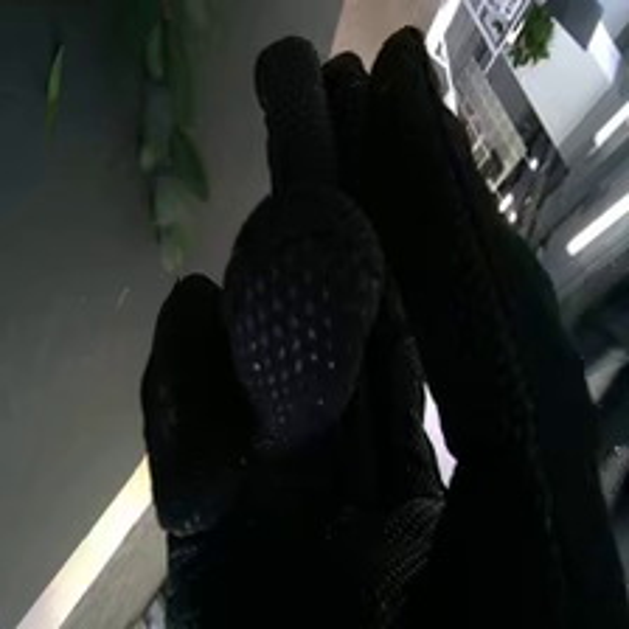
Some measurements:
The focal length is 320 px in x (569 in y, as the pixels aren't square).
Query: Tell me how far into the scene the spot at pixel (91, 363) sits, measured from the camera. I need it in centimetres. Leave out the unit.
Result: 15.8
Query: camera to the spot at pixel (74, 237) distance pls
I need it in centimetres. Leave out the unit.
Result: 11.9
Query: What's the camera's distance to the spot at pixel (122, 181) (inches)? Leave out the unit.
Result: 4.9
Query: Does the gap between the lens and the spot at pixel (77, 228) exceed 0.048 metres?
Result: Yes
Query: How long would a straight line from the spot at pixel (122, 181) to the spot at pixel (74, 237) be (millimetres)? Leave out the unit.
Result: 21
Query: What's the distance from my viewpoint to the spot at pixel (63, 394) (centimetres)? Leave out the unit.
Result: 15.4
